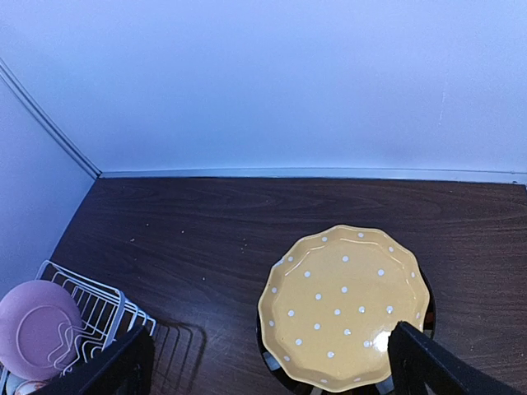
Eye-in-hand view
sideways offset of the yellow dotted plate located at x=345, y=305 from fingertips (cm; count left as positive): -8.7
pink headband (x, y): not visible
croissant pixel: not visible
